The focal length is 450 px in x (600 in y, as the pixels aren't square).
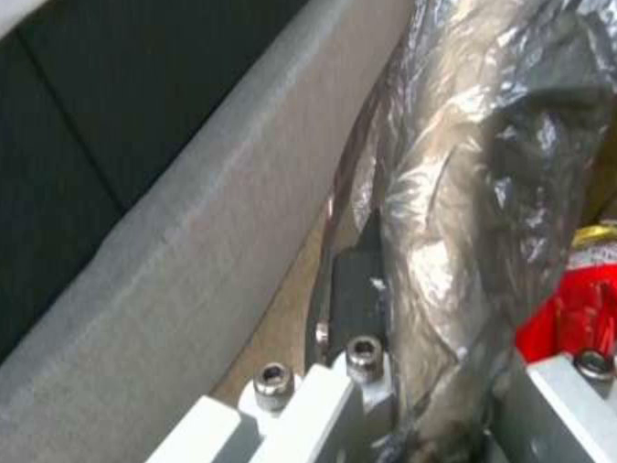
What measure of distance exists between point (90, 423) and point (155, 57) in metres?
0.219

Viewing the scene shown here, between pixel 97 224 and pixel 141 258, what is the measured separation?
0.036m

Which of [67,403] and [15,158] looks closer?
[15,158]

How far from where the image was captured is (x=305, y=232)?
53.4cm

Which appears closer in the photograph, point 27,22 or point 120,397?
point 27,22

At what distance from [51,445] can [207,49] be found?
26.0 cm

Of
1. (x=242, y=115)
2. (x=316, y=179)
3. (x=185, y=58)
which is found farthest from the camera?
(x=316, y=179)

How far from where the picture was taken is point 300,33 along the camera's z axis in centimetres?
46.3

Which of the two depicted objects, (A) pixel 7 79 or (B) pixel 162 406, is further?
(B) pixel 162 406

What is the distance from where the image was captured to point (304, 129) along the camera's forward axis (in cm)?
47.9

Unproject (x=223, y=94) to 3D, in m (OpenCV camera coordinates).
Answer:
(-0.076, -0.093, 0.412)

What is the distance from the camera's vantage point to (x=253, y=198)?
1.406 feet

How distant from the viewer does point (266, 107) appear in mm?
421

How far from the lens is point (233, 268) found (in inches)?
17.03

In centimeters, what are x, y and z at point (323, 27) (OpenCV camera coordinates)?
(1.7, -16.2, 47.5)

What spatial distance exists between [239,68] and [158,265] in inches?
6.22

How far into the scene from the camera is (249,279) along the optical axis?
1.504ft

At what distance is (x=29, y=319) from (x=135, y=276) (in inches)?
2.78

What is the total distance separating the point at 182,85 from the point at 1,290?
6.60 inches

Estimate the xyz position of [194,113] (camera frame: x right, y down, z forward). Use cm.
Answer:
(-9.7, -7.6, 39.0)

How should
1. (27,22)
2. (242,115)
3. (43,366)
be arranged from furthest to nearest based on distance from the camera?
(242,115) → (43,366) → (27,22)

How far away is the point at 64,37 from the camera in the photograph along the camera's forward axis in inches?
11.24

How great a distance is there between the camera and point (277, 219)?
0.472 m
